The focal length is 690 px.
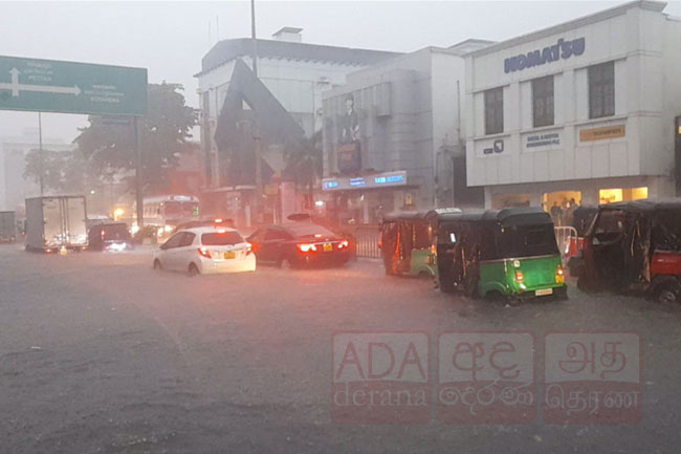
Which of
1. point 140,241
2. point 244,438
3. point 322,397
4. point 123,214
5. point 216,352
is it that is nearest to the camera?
point 244,438

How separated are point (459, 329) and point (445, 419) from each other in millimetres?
4223

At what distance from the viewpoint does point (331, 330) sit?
33.9 ft

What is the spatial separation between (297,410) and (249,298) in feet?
26.6

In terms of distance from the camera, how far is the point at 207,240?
1883 cm

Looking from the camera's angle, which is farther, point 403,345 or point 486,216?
point 486,216

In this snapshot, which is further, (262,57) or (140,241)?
(262,57)

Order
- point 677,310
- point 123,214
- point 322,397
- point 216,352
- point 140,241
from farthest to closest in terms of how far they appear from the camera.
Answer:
point 123,214 → point 140,241 → point 677,310 → point 216,352 → point 322,397

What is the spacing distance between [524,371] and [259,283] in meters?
10.1

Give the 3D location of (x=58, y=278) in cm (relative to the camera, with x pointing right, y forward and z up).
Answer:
(-853, 2083, -155)

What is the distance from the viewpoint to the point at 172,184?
6644cm

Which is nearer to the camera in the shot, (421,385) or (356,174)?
(421,385)

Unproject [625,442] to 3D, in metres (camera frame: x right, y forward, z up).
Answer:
(2.20, 5.30, -1.66)

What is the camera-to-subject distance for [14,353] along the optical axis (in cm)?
948

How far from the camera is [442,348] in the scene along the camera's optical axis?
29.2 feet

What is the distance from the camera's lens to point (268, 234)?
2089cm

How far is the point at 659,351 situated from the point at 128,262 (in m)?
20.9

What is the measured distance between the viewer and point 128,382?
25.1 ft

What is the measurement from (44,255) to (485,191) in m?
22.3

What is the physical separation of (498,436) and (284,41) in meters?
65.4

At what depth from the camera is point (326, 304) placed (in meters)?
13.1

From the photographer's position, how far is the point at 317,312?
12.1m

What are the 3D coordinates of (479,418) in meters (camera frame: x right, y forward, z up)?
(1.21, 5.99, -1.66)
